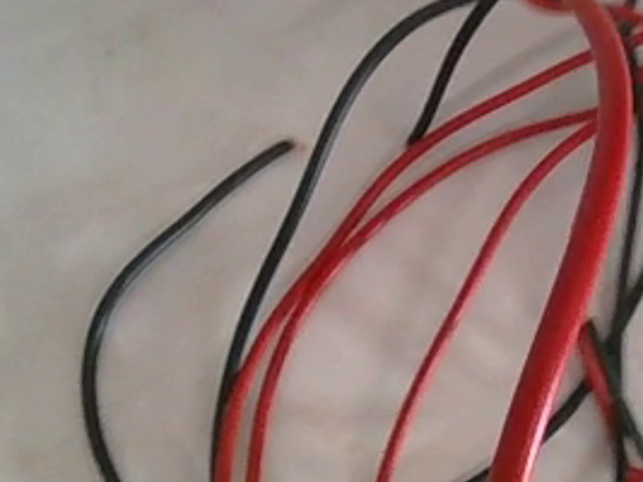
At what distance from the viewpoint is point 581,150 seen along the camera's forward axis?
0.24 metres

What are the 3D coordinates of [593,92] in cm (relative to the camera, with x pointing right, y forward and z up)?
(7.2, 24.4, 3.9)

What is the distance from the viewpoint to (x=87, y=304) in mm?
222

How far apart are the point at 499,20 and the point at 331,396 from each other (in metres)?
0.11

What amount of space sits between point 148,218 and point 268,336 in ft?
0.13

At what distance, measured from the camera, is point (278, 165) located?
234mm

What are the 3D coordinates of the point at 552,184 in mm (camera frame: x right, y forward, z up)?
(59, 237, 14)

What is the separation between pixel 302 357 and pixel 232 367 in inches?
0.62

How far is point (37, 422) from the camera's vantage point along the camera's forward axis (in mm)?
214

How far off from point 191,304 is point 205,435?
0.097ft

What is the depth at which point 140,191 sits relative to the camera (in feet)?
0.76

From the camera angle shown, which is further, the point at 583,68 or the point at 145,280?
the point at 583,68

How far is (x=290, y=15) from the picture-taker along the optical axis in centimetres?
24.5

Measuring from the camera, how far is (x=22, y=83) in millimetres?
236

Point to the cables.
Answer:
[598, 215]

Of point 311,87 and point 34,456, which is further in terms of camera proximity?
point 311,87

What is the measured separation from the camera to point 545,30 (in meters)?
0.25
